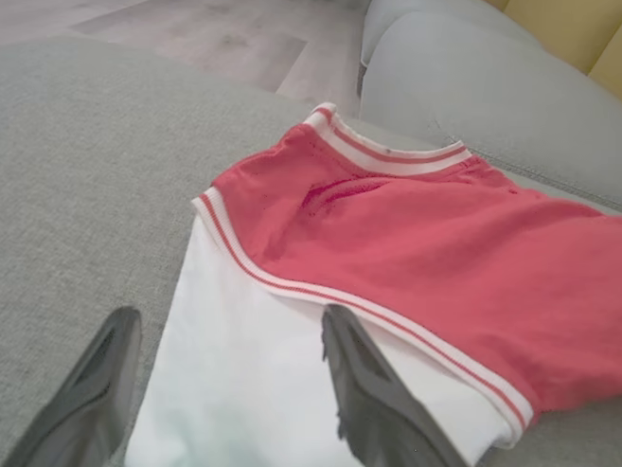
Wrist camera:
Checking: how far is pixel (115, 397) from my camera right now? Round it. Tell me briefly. It's 7 centimetres away.
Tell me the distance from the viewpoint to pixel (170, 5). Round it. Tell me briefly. 213 centimetres or so.
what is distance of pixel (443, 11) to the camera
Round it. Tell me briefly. Depth: 157 centimetres.
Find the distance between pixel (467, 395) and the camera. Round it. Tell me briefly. 17 centimetres.
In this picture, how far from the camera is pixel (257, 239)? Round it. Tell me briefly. Close to 21 centimetres.
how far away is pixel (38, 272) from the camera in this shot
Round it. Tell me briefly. Close to 17 centimetres.
